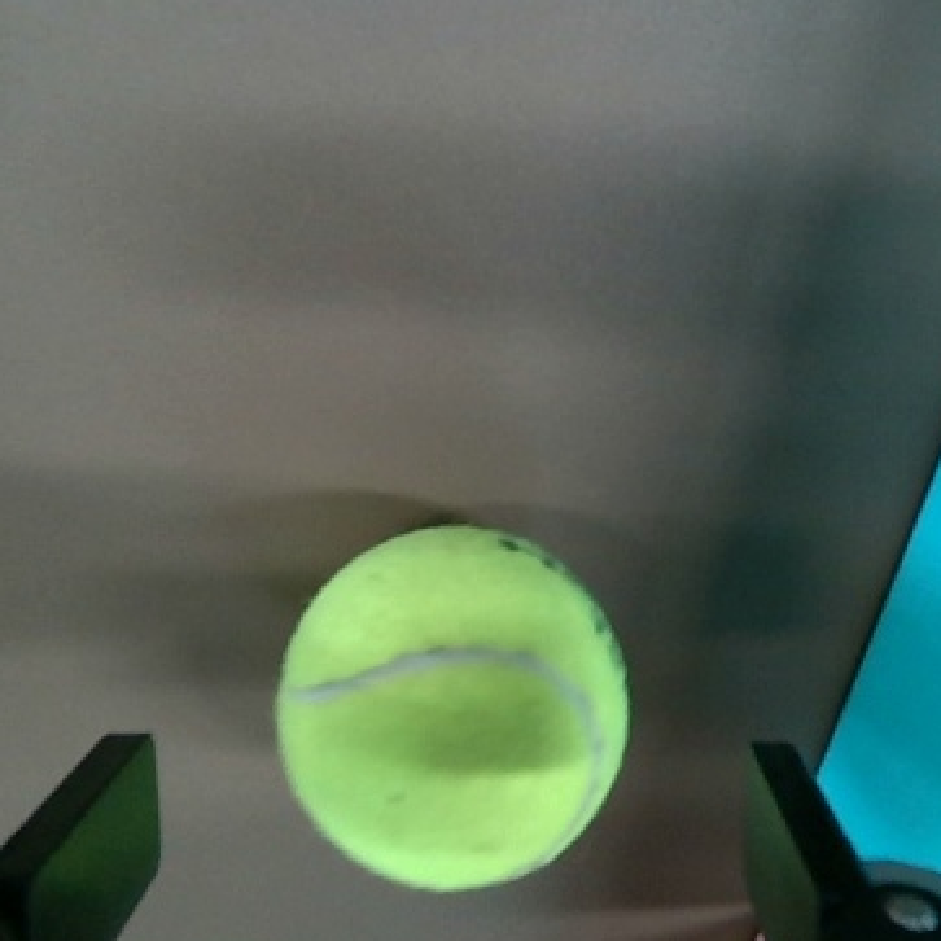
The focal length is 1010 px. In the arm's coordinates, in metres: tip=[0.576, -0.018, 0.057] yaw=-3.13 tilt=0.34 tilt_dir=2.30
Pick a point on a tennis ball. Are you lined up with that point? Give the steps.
Tennis ball: at (454, 708)
Going straight down, the gripper lands at: (452, 737)
Error right in the image ≈ 0.001 m
Error up in the image ≈ 0.004 m
Image right, in the arm's axes = (cos(yaw), sin(yaw)) = (cos(-3.13), sin(-3.13)) = (-1.000, -0.012)
Image up, in the arm's axes = (-sin(yaw), cos(yaw)) = (0.012, -1.000)
Move = error right × image right + error up × image up = 0.001 × (-1.000, -0.012) + 0.004 × (0.012, -1.000) = (-0.001, -0.004) m
Target = tip + move = (0.576, -0.018) + (-0.001, -0.004) = (0.575, -0.022) m
Length of the move = √((-0.001)² + (-0.004)²) = 0.004 m
Lined up (within 0.02 m)? 0.004 < 0.02, so yes
